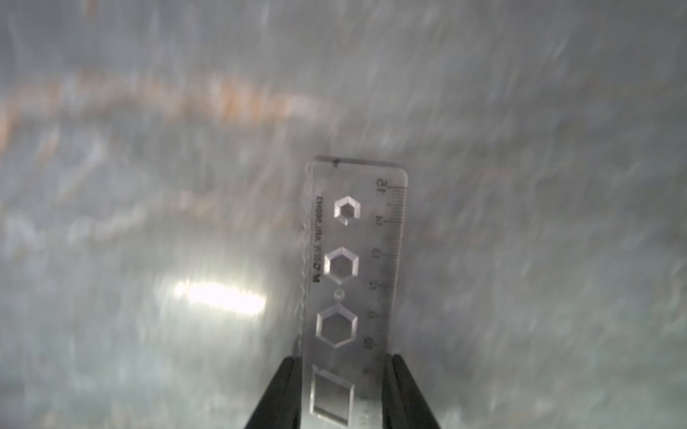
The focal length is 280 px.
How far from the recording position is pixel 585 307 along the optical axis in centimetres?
10.0

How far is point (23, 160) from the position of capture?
85 millimetres

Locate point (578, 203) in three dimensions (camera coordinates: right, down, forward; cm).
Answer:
(7.8, -0.3, 9.3)

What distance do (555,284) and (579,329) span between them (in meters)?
0.020

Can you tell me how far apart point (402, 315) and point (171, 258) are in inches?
3.19

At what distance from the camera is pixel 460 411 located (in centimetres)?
10.5

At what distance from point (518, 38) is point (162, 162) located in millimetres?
114

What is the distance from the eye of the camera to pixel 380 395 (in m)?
0.100

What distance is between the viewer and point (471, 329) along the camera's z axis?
0.099 m

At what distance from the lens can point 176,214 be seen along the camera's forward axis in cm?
8.9

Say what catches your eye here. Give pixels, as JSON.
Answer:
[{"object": "clear ruler", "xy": [353, 251]}]

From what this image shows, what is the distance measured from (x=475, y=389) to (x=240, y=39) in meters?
0.136

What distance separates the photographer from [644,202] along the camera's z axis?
0.308 ft

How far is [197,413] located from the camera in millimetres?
101

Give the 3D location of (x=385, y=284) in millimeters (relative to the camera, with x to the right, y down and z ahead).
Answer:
(14, 22, 93)
